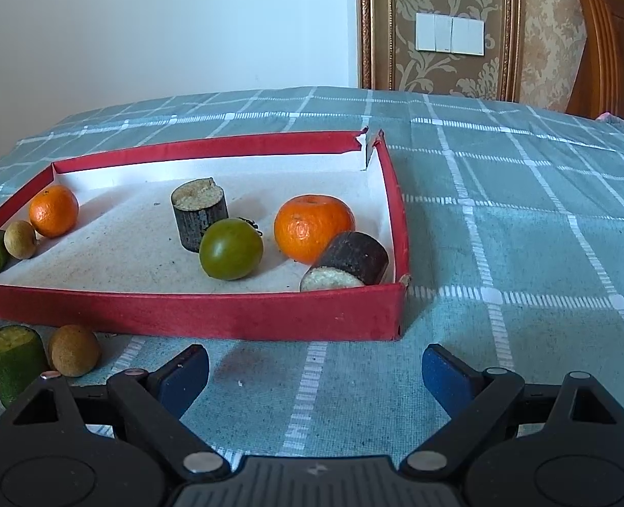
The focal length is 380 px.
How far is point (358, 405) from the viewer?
0.475 ft

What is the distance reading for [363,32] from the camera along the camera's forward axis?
2.320 ft

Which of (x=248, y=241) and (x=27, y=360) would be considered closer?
(x=27, y=360)

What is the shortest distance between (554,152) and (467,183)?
0.575ft

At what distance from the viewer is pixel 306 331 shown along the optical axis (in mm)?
167

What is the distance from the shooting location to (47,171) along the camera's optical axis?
0.309m

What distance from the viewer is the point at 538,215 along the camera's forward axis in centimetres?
25.7

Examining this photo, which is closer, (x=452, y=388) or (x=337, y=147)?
(x=452, y=388)

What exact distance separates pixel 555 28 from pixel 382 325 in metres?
1.079

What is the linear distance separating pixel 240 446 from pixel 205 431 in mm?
16

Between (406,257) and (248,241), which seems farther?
(248,241)

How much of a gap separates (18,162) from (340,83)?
718 mm

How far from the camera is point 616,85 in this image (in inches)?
27.65

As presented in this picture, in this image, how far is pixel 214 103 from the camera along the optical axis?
56.4 cm

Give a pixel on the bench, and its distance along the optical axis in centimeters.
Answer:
[548,277], 20.0 centimeters

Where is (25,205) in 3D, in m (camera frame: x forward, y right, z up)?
(0.277, -0.265, 0.045)

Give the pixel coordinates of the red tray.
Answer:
(178,308)

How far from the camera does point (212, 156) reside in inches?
12.33

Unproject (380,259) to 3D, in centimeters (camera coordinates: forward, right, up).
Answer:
(17.6, 3.2, -0.3)
